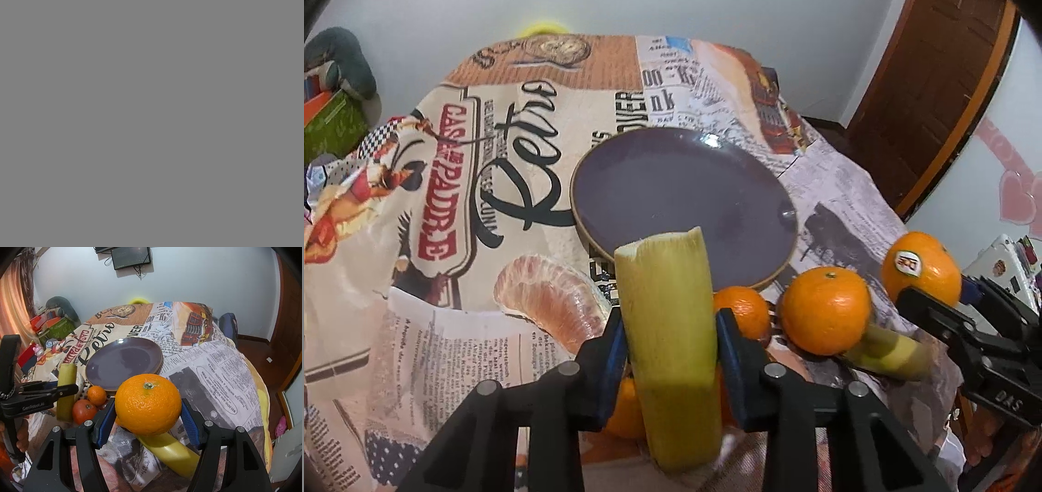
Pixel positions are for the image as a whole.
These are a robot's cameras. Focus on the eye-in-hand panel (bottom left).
(1) Who's closer to the camera, the surface at (232, 394) or the surface at (94, 349)?
Solution: surface at (232, 394)
(2) Who's closer to the camera, the surface at (172, 402) or the surface at (118, 281)?
Solution: surface at (172, 402)
(3) Who's closer to the camera, the surface at (119, 431) or the surface at (103, 281)?
Solution: surface at (119, 431)
(4) What is the distance between the camera and the surface at (157, 301) (meters)? Number only.
Solution: 1.157
(5) Compute the norm of the vector from the surface at (103, 281) to the surface at (172, 402). Report lengths in meters. Number only.
Solution: 1.510
